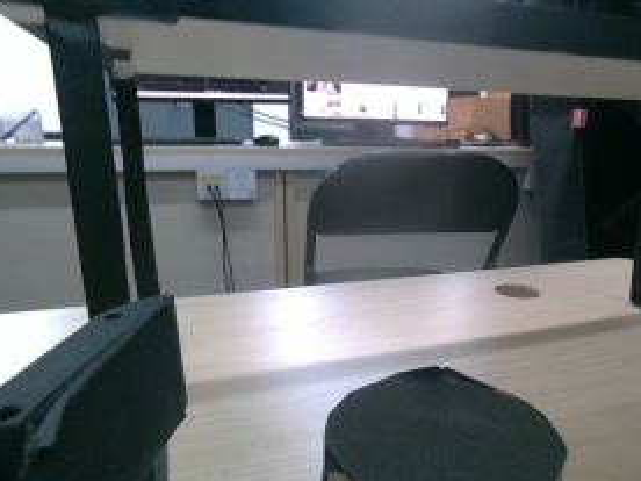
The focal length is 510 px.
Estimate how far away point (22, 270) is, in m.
1.33
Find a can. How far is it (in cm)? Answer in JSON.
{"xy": [442, 472], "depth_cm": 10.2}
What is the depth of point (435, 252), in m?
1.73
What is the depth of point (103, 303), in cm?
15.5
